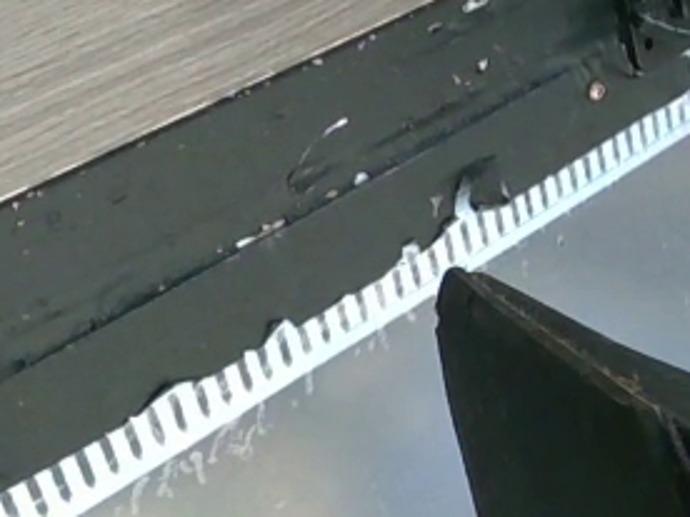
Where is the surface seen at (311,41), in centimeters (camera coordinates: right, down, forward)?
(-1.4, -9.1, 41.0)

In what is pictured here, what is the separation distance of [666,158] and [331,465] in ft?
0.839

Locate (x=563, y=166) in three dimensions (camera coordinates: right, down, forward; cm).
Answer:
(10.7, -4.7, 51.4)

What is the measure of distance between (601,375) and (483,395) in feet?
0.108

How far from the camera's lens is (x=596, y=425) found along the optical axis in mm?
106

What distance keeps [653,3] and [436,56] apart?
13.5cm

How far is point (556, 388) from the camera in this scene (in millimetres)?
115

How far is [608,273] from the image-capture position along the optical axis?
55.2cm

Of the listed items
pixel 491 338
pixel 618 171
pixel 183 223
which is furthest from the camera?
pixel 618 171

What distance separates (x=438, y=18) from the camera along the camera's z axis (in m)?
0.450

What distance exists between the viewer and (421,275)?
1.546ft

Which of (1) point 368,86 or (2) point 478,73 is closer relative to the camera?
(1) point 368,86

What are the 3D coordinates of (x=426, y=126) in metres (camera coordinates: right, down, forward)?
(0.036, -0.061, 0.457)

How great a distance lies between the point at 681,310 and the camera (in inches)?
23.46

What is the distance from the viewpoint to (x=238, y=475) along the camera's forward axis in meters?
0.428

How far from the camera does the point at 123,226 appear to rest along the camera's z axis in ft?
1.224

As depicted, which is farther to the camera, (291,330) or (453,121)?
(453,121)

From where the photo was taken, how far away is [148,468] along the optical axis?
399 millimetres

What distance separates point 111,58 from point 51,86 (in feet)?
0.086

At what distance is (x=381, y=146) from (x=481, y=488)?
1.032 ft

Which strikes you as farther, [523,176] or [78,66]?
[523,176]

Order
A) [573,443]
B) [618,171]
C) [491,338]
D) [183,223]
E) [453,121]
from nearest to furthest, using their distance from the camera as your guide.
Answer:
[573,443], [491,338], [183,223], [453,121], [618,171]

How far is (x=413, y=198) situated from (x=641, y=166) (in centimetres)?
15.9
